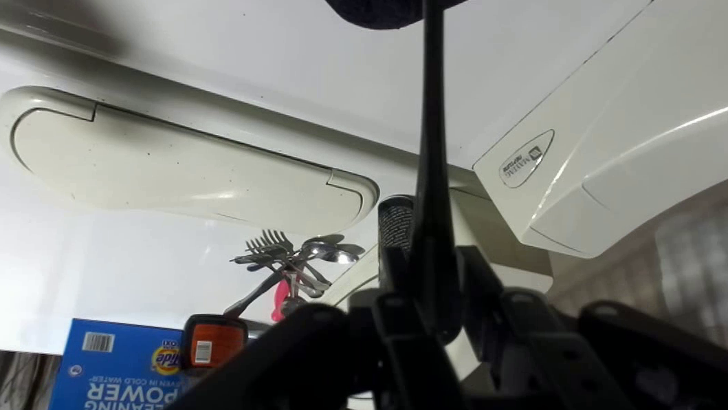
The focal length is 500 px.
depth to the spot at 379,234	520 mm
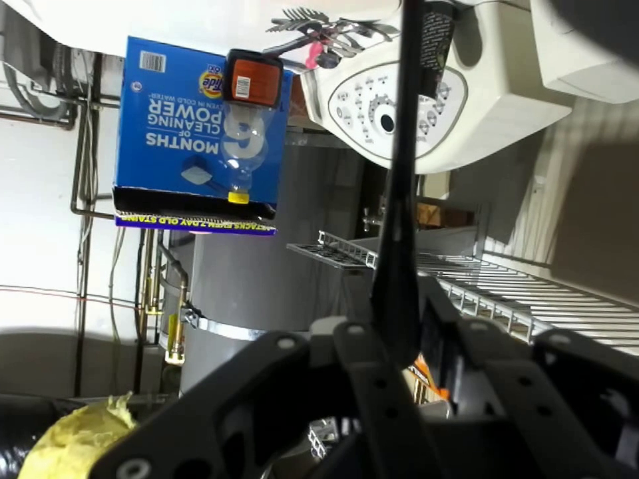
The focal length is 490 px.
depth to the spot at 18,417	1400 mm
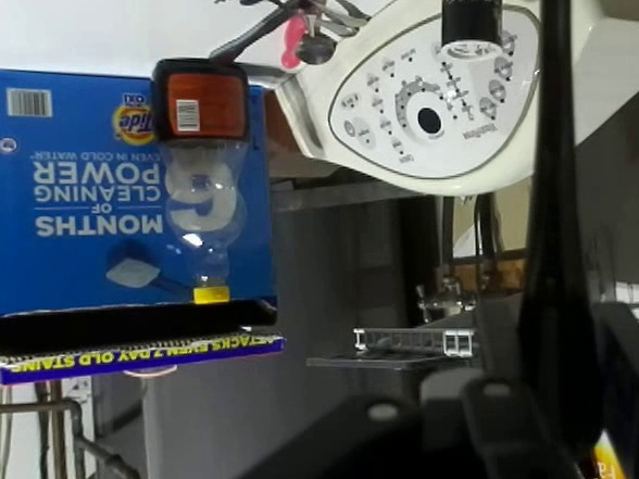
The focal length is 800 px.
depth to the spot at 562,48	152 mm
